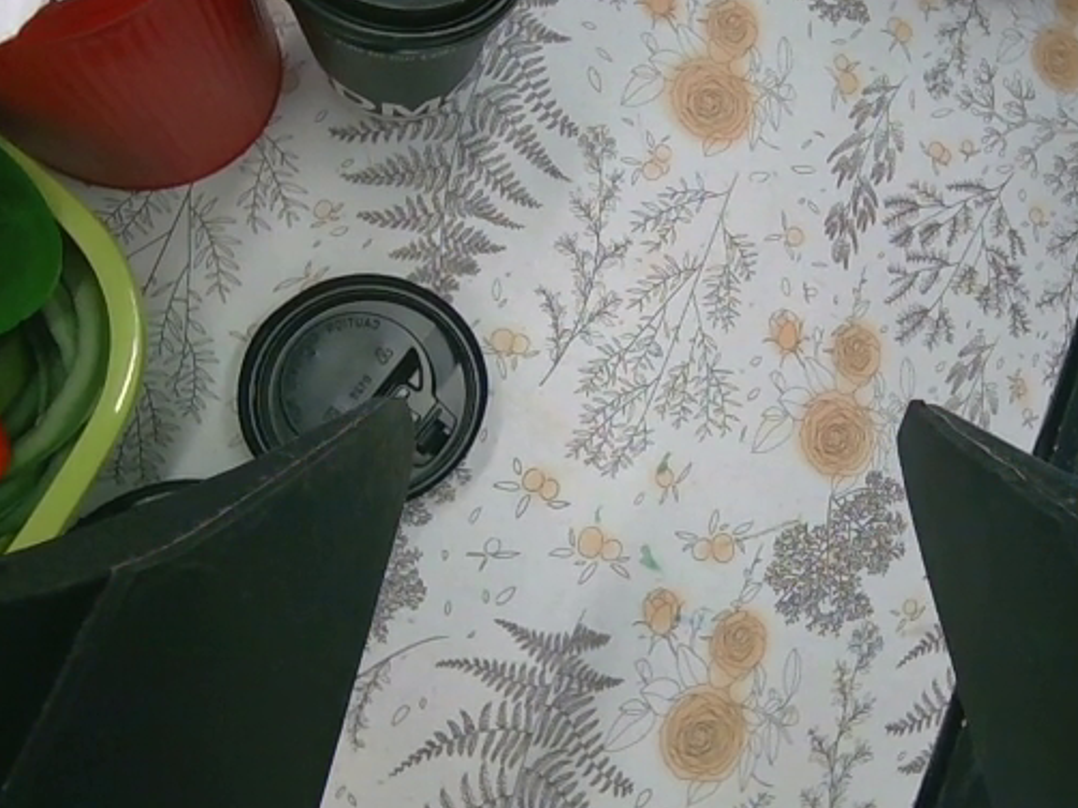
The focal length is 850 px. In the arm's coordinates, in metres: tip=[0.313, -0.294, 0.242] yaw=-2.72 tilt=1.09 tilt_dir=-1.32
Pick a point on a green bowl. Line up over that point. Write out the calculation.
Green bowl: pixel (59, 506)
Where the gripper would land: (498, 451)
Gap right in the picture ~ -0.134 m
Gap up in the picture ~ -0.019 m
Picture right, in the arm's axes = (cos(yaw), sin(yaw)) = (cos(-2.72), sin(-2.72)) = (-0.912, -0.409)
Picture up, in the arm's axes = (-sin(yaw), cos(yaw)) = (0.409, -0.912)
Move = gap right * picture right + gap up * picture up = -0.134 * (-0.912, -0.409) + (-0.019) * (0.409, -0.912) = (0.114, 0.072) m
Target = tip + move = (0.313, -0.294) + (0.114, 0.072) = (0.427, -0.222) m
Length of the move = sqrt(0.114**2 + 0.072**2) = 0.135 m
Already lined up (within 0.02 m)? 0.135 >= 0.02, so no
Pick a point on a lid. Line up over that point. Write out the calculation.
Lid: pixel (359, 338)
Where the gripper would land: (498, 451)
Gap right in the picture ~ -0.058 m
Gap up in the picture ~ 0.045 m
Picture right, in the arm's axes = (cos(yaw), sin(yaw)) = (cos(-2.72), sin(-2.72)) = (-0.912, -0.409)
Picture up, in the arm's axes = (-sin(yaw), cos(yaw)) = (0.409, -0.912)
Move = gap right * picture right + gap up * picture up = -0.058 * (-0.912, -0.409) + 0.045 * (0.409, -0.912) = (0.071, -0.017) m
Target = tip + move = (0.313, -0.294) + (0.071, -0.017) = (0.384, -0.311) m
Length of the move = sqrt(0.071**2 + (-0.017)**2) = 0.073 m
Already lined up (within 0.02 m)? 0.073 >= 0.02, so no
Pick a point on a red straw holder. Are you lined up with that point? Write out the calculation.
Red straw holder: pixel (138, 84)
Where the gripper would land: (498, 451)
Gap right in the picture ~ -0.123 m
Gap up in the picture ~ 0.103 m
Picture right, in the arm's axes = (cos(yaw), sin(yaw)) = (cos(-2.72), sin(-2.72)) = (-0.912, -0.409)
Picture up, in the arm's axes = (-sin(yaw), cos(yaw)) = (0.409, -0.912)
Move = gap right * picture right + gap up * picture up = -0.123 * (-0.912, -0.409) + 0.103 * (0.409, -0.912) = (0.154, -0.044) m
Target = tip + move = (0.313, -0.294) + (0.154, -0.044) = (0.467, -0.338) m
Length of the move = sqrt(0.154**2 + (-0.044)**2) = 0.160 m
Lined up (within 0.02 m)? 0.160 >= 0.02, so no
